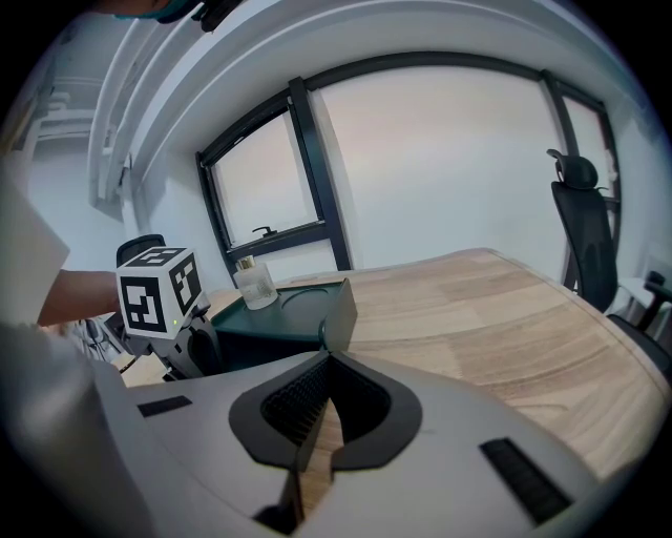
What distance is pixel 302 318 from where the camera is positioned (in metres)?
0.21

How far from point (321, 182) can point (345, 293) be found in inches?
26.07

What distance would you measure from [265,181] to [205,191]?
51.8cm

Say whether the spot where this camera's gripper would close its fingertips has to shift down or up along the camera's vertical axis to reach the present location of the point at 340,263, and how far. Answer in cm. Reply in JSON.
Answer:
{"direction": "up", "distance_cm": 9.1}

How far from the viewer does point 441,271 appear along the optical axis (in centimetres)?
37.3

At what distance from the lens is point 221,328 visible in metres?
0.24

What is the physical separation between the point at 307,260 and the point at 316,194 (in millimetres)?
386

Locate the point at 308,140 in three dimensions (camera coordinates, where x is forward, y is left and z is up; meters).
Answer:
(0.650, 0.128, 0.642)

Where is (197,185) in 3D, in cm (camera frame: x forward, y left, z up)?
(85.7, 98.6, 61.6)

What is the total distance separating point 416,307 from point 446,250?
0.69m

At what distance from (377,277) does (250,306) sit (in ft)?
1.09

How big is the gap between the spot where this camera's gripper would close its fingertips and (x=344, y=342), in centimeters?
12.3

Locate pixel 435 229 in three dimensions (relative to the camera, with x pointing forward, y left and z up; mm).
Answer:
(737, -530, 214)

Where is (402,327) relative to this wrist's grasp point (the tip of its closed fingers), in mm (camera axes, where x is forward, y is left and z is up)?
(132, -118, -40)

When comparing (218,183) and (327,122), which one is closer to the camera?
(327,122)

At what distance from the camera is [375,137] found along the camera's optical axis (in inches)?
25.47

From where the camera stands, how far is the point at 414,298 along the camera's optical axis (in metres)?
0.30

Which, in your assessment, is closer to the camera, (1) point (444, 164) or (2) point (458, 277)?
(2) point (458, 277)

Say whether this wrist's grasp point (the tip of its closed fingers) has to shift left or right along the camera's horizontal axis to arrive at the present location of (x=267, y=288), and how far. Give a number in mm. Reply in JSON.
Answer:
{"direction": "left", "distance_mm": 118}

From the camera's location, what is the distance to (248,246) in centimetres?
101.7

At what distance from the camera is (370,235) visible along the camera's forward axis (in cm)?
84.1

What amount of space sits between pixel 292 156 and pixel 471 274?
977 millimetres

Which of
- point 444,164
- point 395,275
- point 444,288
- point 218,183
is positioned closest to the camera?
point 444,288

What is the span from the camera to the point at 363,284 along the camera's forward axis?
1.415ft

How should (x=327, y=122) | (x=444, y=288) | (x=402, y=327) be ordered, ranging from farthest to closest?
1. (x=327, y=122)
2. (x=444, y=288)
3. (x=402, y=327)

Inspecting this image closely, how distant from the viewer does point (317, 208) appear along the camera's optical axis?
2.589 feet
